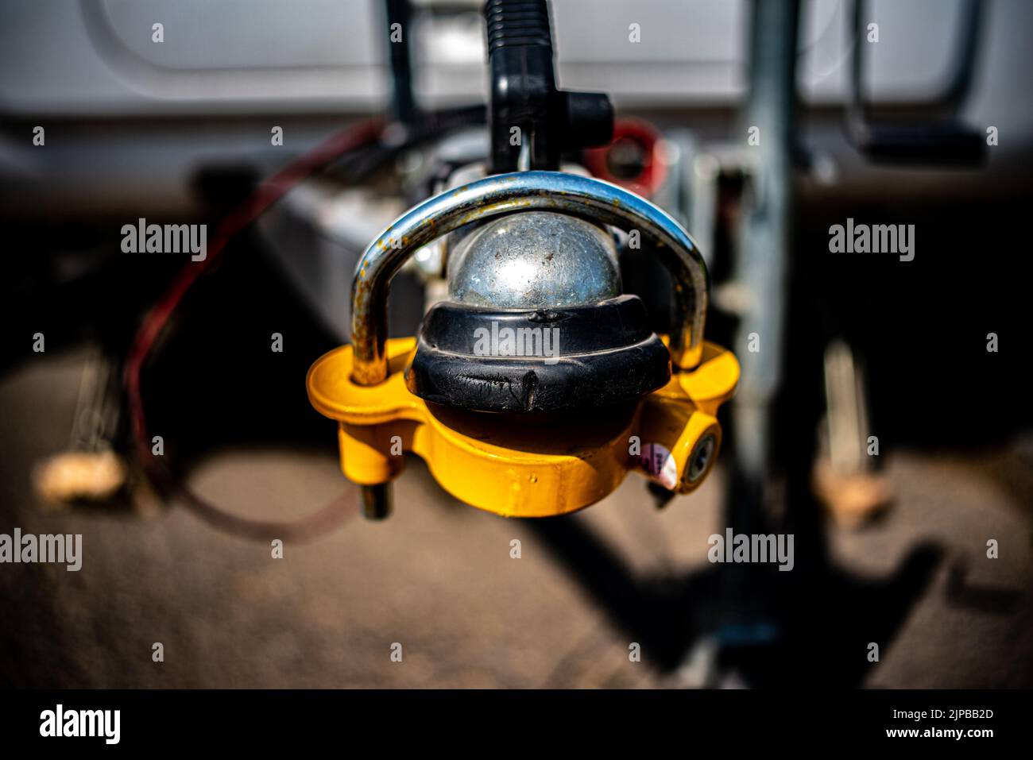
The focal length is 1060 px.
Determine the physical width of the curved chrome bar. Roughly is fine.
roughly 118mm
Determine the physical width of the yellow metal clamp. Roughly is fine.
roughly 160mm
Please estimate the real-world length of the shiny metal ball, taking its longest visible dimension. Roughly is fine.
roughly 58mm
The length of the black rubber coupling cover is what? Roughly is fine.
roughly 86mm
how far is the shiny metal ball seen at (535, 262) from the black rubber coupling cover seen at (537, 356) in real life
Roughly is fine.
roughly 35mm
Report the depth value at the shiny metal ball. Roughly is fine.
roughly 366mm
